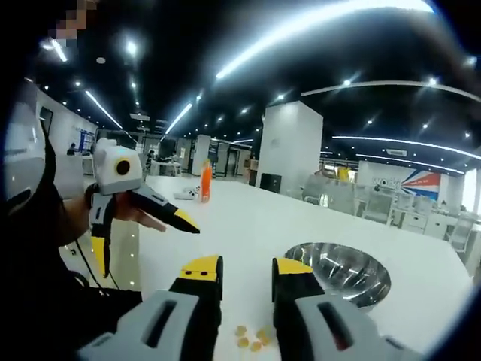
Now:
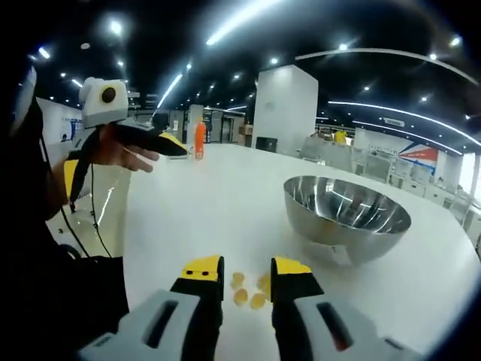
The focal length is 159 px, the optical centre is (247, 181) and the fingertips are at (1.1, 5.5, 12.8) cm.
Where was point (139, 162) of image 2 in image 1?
[153, 221]
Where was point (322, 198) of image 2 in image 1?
[317, 265]
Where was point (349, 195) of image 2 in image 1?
[340, 261]
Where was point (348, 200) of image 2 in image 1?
[339, 266]
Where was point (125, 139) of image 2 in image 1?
[140, 206]
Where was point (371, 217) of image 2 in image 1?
[358, 280]
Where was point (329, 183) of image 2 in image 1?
[323, 251]
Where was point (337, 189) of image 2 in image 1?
[331, 256]
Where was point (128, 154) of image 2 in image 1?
[143, 215]
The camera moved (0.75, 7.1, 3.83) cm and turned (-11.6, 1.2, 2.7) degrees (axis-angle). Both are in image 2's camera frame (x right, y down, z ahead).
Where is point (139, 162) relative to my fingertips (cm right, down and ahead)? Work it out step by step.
Same point in image 1: (153, 221)
Lens distortion: too large to triangulate
Estimated depth ≈ 24.2 cm
Right of the camera ≈ -19.9 cm
Down from the camera ≈ -3.6 cm
From the fingertips = (right, down, depth) − fingertips = (-19.9, -3.6, 24.2) − (1.1, 5.5, 12.8) = (-21.0, -9.1, 11.4) cm
Is that point where the fingertips would close? no
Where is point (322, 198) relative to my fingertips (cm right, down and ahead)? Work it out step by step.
Same point in image 1: (317, 265)
Lens distortion: too large to triangulate
Estimated depth ≈ 25.7 cm
Right of the camera ≈ 13.1 cm
Down from the camera ≈ 2.9 cm
From the fingertips = (right, down, depth) − fingertips = (13.1, 2.9, 25.7) − (1.1, 5.5, 12.8) = (12.0, -2.6, 12.9) cm
Is that point where the fingertips would close? no
